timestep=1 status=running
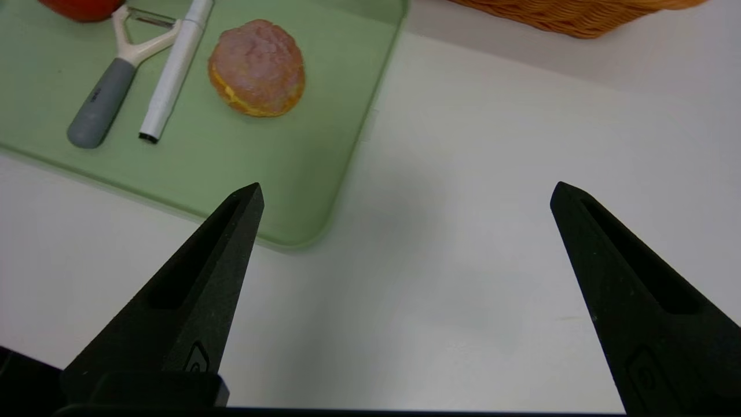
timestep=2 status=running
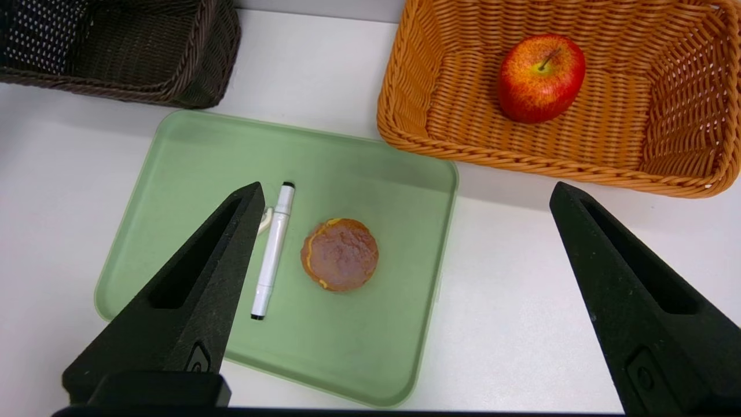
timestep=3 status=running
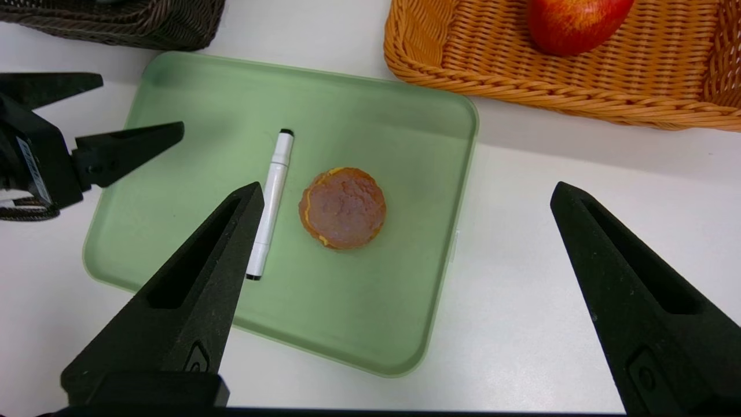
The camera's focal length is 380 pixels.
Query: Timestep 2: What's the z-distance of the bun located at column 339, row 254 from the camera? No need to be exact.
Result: Looks like 354 millimetres.
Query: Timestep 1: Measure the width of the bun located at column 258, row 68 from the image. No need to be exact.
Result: I'd put it at 74 millimetres.
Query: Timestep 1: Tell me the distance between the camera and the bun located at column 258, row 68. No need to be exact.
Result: The bun located at column 258, row 68 sits about 281 millimetres away.
